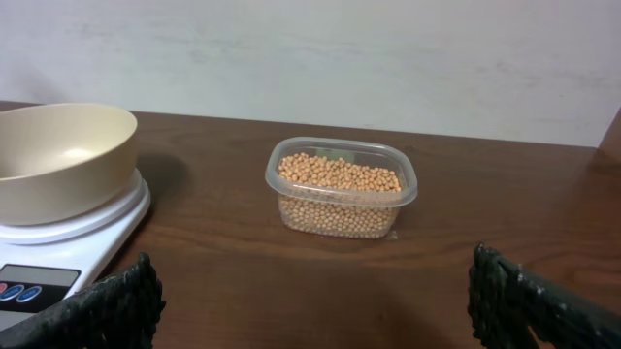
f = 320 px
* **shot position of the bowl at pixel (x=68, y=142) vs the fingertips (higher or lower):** higher
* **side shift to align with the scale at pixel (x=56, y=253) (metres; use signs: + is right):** -0.23
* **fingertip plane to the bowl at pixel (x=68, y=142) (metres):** 0.28
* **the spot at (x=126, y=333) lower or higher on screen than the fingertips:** lower
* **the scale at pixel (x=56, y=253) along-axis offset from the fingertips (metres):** 0.15
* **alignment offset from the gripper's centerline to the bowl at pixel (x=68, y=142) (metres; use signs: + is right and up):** -0.29, -0.05
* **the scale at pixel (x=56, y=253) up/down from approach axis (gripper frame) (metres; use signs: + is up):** -0.11
